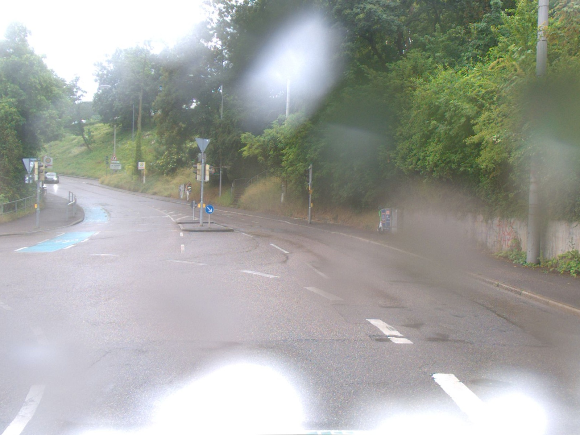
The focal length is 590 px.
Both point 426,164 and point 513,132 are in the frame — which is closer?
point 513,132

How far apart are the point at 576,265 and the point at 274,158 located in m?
29.2

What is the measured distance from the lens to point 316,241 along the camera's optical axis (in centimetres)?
2296

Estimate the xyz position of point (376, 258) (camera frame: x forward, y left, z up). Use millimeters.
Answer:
(17179, -2540, -1154)

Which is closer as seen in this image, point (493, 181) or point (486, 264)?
point (486, 264)

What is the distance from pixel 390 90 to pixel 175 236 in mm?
11248

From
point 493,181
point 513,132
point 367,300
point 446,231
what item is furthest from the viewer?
point 446,231

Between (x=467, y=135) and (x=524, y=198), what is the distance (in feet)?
11.5

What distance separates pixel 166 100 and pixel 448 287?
4507 cm

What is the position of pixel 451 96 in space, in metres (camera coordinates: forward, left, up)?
(18.75, -5.22, 3.71)

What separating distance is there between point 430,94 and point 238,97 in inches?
1602

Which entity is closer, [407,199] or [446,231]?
[446,231]

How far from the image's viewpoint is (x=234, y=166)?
54.8m

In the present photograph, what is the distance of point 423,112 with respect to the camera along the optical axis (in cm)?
2007

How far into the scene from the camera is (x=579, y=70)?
12619 mm

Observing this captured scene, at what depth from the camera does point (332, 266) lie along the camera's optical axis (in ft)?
50.5

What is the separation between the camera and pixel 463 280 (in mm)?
12738

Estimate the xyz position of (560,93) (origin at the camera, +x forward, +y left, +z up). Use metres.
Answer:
(12.97, -6.06, 2.65)

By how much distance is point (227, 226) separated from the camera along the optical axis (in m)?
31.6

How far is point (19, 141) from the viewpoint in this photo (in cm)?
3388

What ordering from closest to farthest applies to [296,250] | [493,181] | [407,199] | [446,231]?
[493,181] → [296,250] → [446,231] → [407,199]

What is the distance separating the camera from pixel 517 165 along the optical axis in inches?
637

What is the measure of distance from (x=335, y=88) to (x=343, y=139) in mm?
5395
